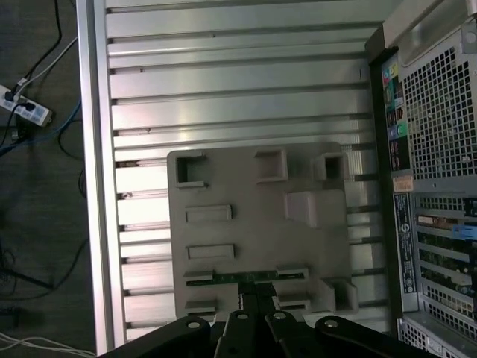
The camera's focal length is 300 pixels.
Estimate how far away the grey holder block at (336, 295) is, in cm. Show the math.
Physical size ≈ 4.2 cm
Edge pixels: (321, 296), (357, 294)
Apparent size = sqrt((357 - 321)^2 + (296 - 294)^2) = 36 px
Depth = focal length * physical size / apparent size = 300 * 4.2 / 36 = 35.0 cm
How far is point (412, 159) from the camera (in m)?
0.315
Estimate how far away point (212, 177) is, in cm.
36.2
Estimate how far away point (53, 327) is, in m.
1.162
